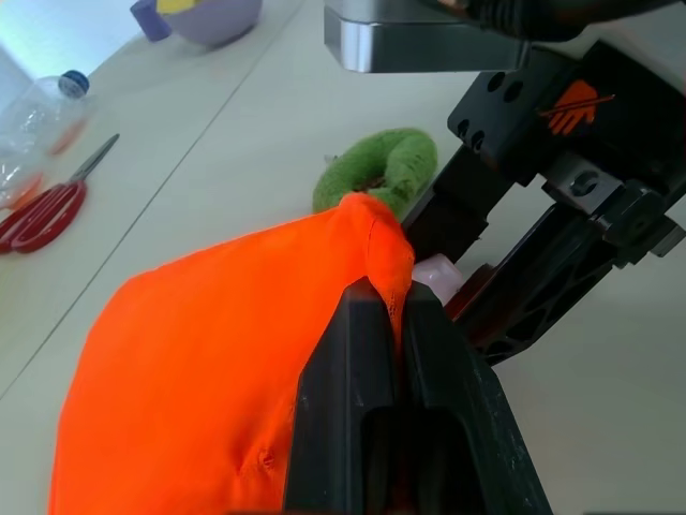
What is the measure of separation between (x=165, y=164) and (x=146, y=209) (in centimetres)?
5.9

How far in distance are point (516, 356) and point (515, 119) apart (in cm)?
7.6

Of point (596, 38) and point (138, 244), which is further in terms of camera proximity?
point (138, 244)

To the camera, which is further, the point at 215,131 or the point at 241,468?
the point at 215,131

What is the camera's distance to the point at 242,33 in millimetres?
524

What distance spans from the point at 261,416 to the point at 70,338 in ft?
0.668

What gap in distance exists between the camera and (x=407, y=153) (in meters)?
0.208

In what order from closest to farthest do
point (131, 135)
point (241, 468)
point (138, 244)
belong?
point (241, 468), point (138, 244), point (131, 135)

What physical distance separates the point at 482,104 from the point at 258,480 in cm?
10.9

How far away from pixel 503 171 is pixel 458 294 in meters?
0.040

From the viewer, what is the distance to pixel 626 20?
81mm

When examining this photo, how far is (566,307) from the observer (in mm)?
114

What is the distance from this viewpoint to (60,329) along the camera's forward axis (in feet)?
0.842

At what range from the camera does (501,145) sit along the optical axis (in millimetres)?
105

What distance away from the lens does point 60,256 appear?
31.8cm

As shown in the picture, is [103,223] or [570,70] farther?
[103,223]

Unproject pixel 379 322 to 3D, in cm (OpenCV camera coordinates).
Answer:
(0.6, 1.0, 7.1)

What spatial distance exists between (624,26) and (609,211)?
0.124 ft

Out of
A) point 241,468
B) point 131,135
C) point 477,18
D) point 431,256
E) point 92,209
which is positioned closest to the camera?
point 477,18

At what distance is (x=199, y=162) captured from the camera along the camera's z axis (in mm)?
333

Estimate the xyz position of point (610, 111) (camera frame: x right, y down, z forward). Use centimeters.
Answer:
(6.0, -3.4, 9.4)

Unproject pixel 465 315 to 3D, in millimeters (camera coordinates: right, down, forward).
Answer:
(36, 15, 122)

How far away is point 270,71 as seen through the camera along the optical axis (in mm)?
406
